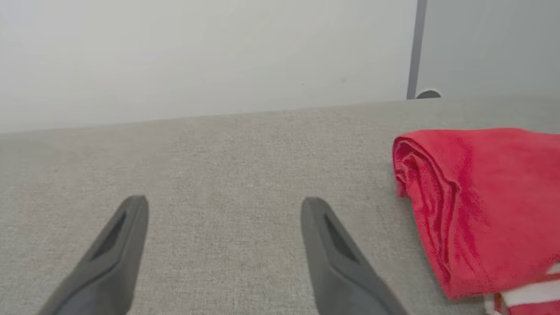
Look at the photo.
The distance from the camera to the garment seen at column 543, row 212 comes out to 239 mm.
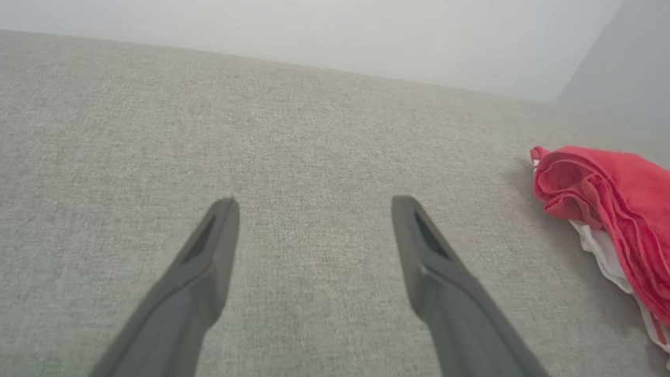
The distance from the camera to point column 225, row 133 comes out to 264 mm.
